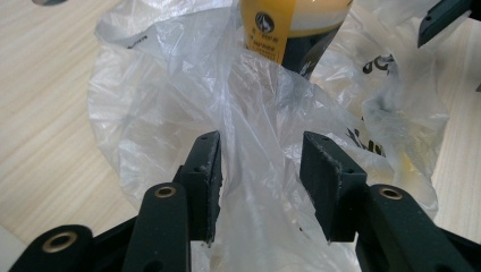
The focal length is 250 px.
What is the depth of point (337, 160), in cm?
7.9
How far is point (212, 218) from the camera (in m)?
0.08
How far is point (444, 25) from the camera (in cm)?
18.0
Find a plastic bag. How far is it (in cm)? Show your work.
Position in the image: (385, 103)
Edge pixels: (95, 132), (439, 142)
Size in pixels = √((439 − 95)² + (142 − 132)²) = 344 px
Real size ≈ 30.2 cm
Distance = focal length × real size ÷ size in pixels = 250 × 30.2 ÷ 344 = 21.9 cm
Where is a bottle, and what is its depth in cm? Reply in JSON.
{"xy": [290, 26], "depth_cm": 11.6}
